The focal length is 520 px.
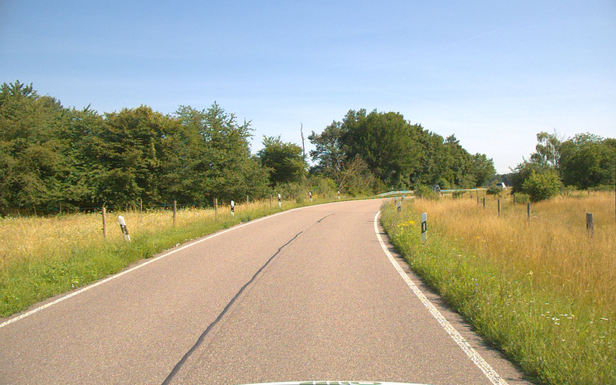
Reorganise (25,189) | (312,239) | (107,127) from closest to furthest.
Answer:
(312,239) < (25,189) < (107,127)

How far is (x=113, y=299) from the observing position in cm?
756

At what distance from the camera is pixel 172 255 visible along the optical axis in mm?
12682

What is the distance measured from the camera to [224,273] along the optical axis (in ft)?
31.3

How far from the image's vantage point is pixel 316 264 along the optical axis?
421 inches

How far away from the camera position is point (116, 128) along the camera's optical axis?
4928 centimetres

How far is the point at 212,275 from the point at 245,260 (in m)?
1.80

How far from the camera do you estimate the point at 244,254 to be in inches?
480

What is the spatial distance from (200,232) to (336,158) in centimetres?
6046

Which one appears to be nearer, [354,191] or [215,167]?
[215,167]

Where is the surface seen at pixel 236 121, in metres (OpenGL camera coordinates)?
(-7.81, 6.58, -52.89)

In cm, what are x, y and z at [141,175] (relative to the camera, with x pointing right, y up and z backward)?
(-1570, 120, -4743)

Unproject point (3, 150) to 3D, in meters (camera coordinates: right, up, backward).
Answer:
(-23.83, 2.85, -39.90)

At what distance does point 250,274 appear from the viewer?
30.4 ft

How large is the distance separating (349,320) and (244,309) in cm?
141

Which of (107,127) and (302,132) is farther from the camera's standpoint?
(302,132)

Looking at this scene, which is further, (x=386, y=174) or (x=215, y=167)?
(x=386, y=174)

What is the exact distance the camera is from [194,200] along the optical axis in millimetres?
49897

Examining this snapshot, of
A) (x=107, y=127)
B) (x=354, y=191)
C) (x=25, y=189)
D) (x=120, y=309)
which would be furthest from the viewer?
(x=354, y=191)

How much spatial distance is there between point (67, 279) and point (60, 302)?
104 cm

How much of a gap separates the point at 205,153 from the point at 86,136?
12064mm

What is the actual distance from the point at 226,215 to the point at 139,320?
54.4 feet

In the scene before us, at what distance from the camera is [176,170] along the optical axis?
51214 mm
